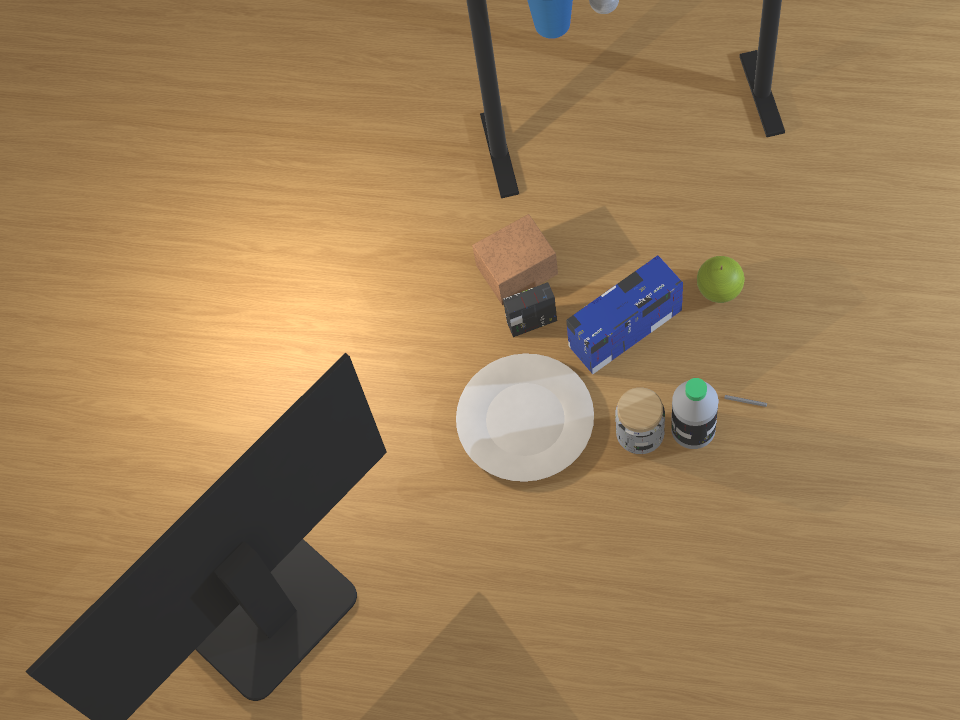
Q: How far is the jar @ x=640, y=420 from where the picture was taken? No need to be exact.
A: 8 ft
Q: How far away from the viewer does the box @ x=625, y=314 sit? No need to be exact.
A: 8 ft
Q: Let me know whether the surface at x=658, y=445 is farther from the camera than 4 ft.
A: yes
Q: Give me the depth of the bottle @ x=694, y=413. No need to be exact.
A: 8 ft
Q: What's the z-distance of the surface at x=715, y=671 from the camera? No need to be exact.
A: 8 ft
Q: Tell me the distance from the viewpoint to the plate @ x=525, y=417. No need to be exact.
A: 8 ft
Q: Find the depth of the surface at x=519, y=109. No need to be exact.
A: 9 ft
